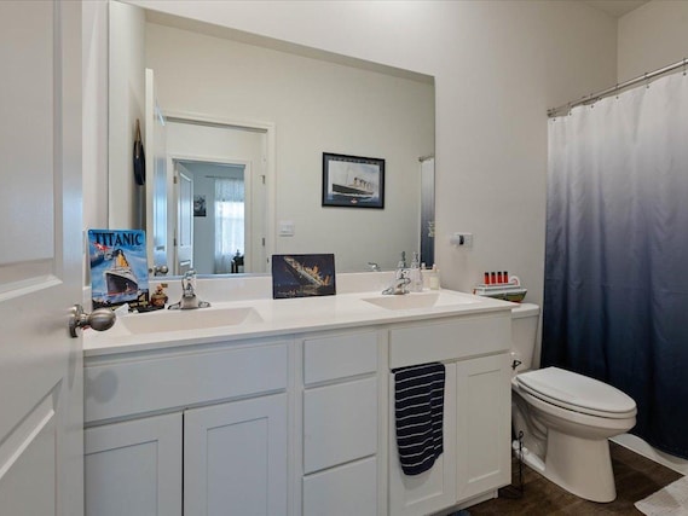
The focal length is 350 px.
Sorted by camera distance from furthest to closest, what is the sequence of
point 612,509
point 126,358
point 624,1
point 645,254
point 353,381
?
point 624,1
point 645,254
point 612,509
point 353,381
point 126,358

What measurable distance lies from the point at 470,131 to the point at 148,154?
1.66 metres

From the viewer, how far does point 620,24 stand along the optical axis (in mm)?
2465

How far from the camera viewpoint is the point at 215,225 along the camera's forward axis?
1.54 meters

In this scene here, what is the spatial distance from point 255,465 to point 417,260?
49.3 inches

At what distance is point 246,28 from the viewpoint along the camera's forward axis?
1512 millimetres

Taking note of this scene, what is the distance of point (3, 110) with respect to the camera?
45cm

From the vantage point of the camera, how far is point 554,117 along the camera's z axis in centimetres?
225

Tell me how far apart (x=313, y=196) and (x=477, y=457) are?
1350 mm

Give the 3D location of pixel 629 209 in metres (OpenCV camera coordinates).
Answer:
(1.57, -0.27, 1.90)

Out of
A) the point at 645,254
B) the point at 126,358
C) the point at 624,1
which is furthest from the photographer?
the point at 624,1

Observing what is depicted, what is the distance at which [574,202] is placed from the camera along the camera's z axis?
2140mm

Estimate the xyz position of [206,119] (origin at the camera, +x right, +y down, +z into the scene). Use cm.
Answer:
(-58, -59, 150)

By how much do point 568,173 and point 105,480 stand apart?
8.61 feet

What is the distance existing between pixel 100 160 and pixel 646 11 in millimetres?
3323

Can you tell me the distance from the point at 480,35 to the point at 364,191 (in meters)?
1.18

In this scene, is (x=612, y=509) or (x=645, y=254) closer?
(x=612, y=509)

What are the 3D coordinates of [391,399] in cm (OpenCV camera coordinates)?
(17, 51, 126)

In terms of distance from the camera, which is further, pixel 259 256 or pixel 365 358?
pixel 259 256

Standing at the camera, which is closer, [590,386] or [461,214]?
[590,386]

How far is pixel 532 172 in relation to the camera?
7.33 ft

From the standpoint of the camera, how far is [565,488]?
5.26 ft

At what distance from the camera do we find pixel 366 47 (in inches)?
68.6
